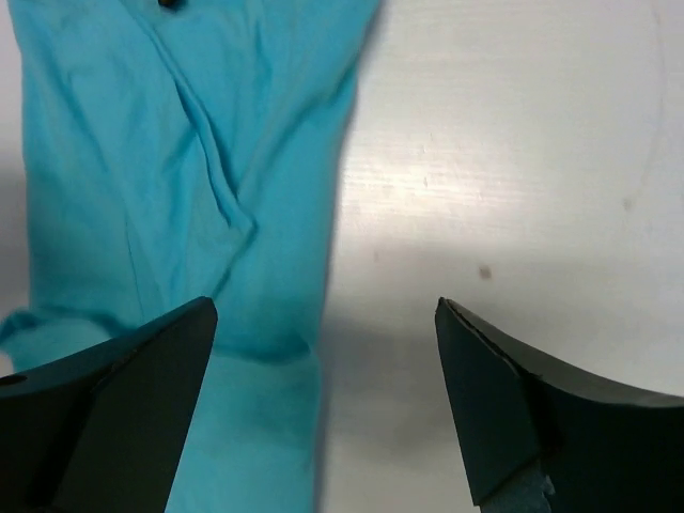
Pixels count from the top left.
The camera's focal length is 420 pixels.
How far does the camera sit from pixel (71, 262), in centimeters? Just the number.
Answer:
25.4
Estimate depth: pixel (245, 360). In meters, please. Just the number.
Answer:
0.225
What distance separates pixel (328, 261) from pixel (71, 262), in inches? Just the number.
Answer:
6.3
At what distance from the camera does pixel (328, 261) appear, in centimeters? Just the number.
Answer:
22.6
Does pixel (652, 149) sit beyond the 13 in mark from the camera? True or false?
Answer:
false
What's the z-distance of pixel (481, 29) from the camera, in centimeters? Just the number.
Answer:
20.6
